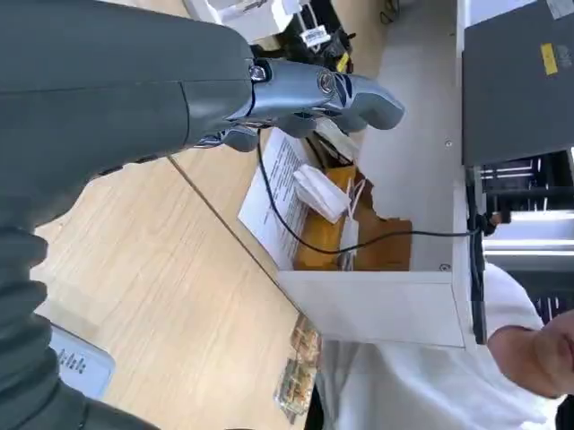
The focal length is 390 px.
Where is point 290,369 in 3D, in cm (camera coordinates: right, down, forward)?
(0.5, 22.1, 54.6)

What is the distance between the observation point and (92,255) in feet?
0.977

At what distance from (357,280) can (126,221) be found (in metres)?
0.278

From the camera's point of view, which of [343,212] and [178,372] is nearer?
[178,372]

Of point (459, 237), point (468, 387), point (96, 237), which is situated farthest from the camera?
point (468, 387)

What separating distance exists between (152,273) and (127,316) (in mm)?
42

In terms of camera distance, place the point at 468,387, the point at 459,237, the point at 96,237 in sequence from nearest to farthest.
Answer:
the point at 96,237 < the point at 459,237 < the point at 468,387

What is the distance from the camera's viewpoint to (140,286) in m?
0.334

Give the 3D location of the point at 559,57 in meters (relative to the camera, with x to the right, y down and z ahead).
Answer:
(0.357, -0.207, 0.482)

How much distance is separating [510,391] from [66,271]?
2.155ft

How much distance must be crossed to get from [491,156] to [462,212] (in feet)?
0.250

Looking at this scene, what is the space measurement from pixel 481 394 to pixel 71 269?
24.81 inches

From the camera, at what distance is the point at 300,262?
568 mm

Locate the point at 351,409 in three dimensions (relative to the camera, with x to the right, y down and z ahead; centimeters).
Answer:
(11.5, 35.0, 67.8)

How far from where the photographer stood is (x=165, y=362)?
354 millimetres

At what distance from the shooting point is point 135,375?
32.6 cm

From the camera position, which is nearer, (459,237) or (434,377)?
(459,237)

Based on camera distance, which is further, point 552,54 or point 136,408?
point 552,54

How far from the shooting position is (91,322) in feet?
0.962

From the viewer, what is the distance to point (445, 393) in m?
0.627

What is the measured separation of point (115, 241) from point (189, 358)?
14.4 centimetres

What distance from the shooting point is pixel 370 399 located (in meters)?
0.675

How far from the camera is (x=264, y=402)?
49.4 centimetres
